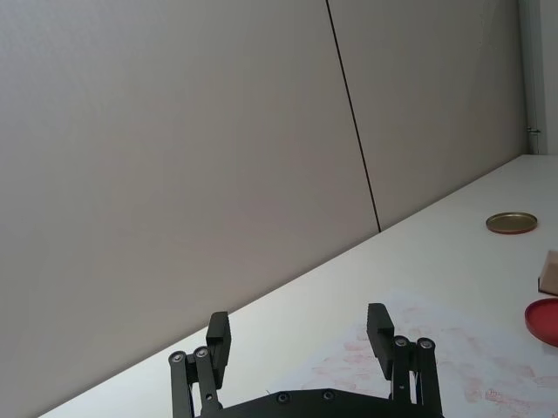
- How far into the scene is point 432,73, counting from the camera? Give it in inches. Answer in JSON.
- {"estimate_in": 25.6}
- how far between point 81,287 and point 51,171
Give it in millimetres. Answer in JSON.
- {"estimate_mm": 145}
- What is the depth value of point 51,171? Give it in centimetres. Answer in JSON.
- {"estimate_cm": 38.5}
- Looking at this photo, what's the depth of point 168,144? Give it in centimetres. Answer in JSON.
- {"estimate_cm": 44.3}
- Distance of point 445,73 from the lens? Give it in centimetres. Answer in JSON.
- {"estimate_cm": 66.8}
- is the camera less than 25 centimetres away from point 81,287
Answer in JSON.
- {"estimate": false}
